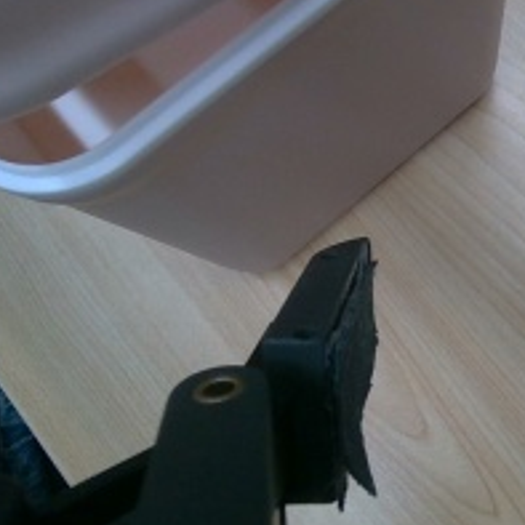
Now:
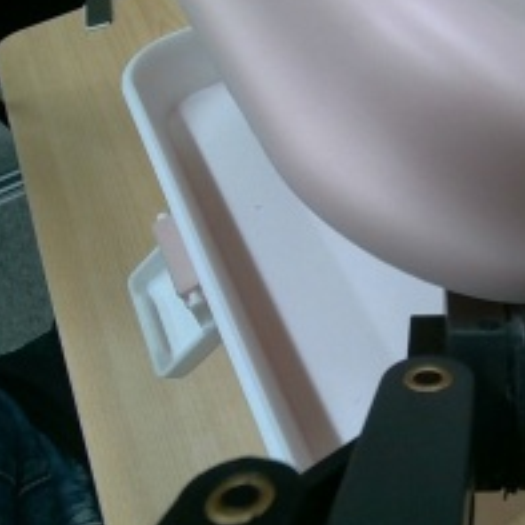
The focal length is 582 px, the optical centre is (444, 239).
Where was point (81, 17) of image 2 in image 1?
out of view
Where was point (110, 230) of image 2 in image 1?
out of view
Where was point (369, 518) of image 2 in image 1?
on the gripper
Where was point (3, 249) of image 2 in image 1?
out of view
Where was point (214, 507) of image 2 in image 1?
on the gripper
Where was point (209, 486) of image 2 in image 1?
on the gripper
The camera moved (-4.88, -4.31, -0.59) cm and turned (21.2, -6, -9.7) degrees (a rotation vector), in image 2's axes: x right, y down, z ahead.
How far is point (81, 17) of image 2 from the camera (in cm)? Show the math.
In image 1: out of view, so can't triangulate
Depth by eye ≈ 49.0 cm
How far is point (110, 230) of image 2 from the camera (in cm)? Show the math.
In image 1: out of view, so can't triangulate
Depth by eye ≈ 35.4 cm
